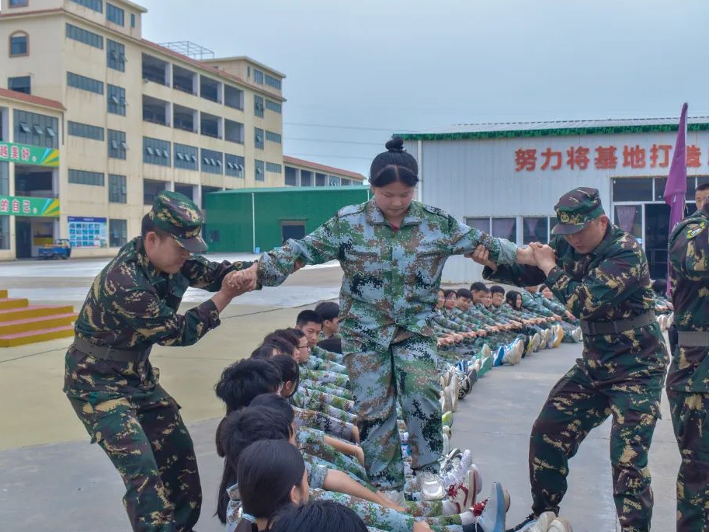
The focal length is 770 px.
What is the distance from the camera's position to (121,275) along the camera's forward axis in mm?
3437

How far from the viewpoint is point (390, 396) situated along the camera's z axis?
3.83 metres

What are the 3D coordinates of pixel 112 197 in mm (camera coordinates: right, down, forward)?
(-15346, -4342, 48602)

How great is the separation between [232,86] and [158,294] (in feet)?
196

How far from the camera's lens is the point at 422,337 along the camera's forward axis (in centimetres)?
385

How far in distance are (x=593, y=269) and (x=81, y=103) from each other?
46737 millimetres

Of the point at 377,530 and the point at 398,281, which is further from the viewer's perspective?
the point at 398,281

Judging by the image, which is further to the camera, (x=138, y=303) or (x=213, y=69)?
(x=213, y=69)

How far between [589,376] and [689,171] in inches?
644

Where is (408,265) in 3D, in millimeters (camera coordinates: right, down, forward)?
(271, -4, 3829)

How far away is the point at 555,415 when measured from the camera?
11.9 ft

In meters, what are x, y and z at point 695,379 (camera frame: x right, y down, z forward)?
(1.34, 0.45, 3.03)

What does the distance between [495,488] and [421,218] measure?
1.37m

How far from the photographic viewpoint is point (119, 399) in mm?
3398

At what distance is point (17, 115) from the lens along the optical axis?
41.3m

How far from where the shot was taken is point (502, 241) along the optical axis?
3.90m

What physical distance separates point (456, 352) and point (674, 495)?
4.29 m

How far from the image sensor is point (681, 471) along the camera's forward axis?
10.1 ft

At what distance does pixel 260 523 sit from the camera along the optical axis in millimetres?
2484

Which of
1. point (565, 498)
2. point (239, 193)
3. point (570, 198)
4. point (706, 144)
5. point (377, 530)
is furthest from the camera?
point (239, 193)

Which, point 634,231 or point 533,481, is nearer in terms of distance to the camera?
point 533,481

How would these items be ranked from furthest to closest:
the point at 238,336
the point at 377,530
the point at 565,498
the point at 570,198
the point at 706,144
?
1. the point at 706,144
2. the point at 238,336
3. the point at 565,498
4. the point at 570,198
5. the point at 377,530

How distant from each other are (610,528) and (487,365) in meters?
4.32
